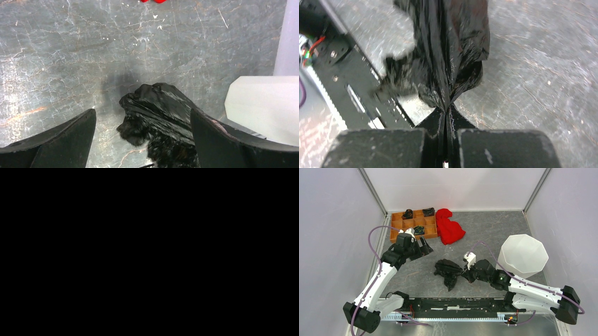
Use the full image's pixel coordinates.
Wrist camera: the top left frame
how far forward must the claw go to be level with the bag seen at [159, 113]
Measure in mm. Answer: It's 65 mm.
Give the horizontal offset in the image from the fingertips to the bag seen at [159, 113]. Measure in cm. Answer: 2.7 cm to the right.
